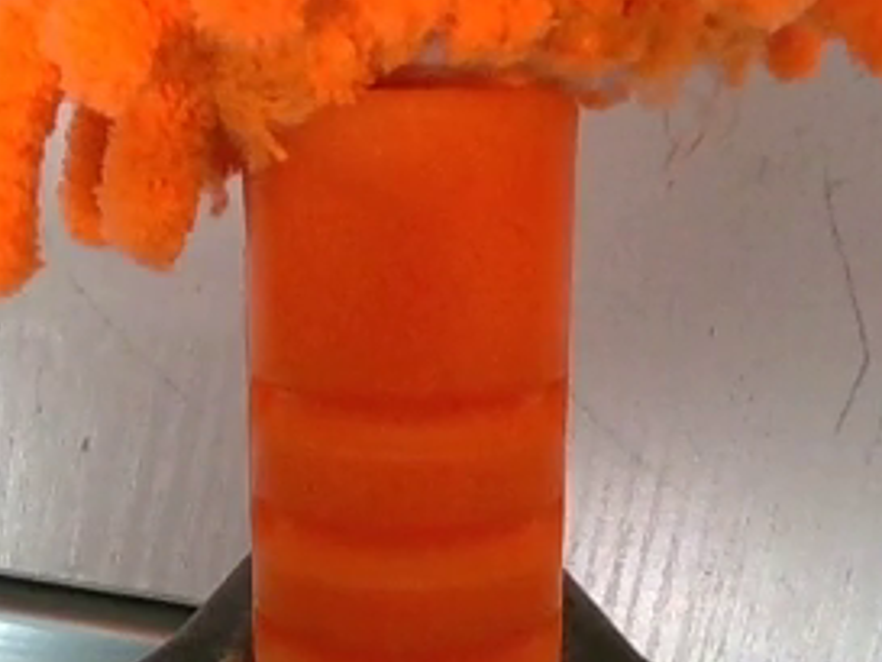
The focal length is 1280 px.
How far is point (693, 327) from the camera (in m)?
0.19
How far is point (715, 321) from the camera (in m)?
0.19
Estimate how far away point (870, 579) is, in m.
0.20
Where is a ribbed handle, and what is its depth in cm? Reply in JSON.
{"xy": [408, 234], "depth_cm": 8.7}
